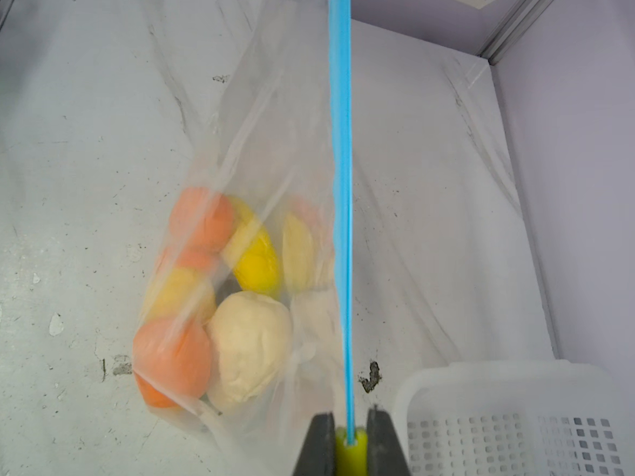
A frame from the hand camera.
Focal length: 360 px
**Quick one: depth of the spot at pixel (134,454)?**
33.4 cm

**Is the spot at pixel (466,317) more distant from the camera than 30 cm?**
yes

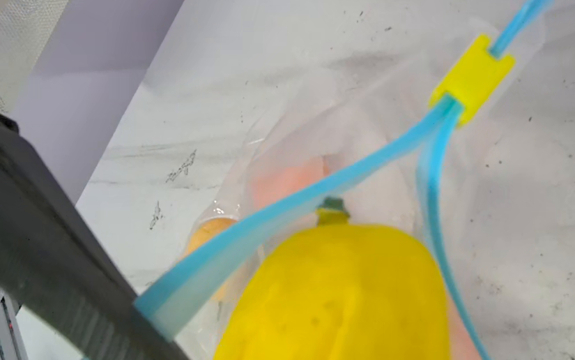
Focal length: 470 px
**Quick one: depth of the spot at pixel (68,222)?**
10.1 cm

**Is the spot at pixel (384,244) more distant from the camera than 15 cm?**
no

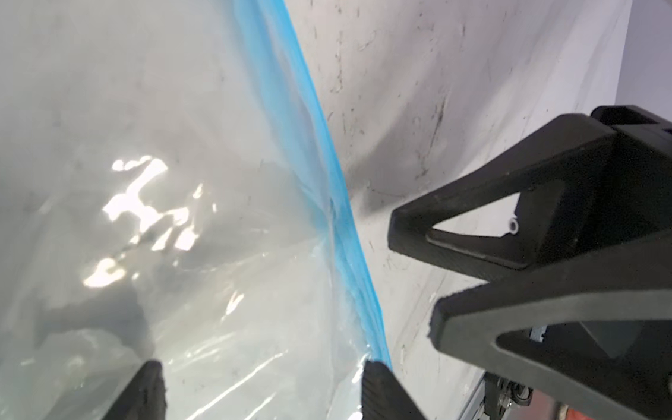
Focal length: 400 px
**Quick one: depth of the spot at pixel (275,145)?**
11.1 cm

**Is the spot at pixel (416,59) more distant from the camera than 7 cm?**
yes

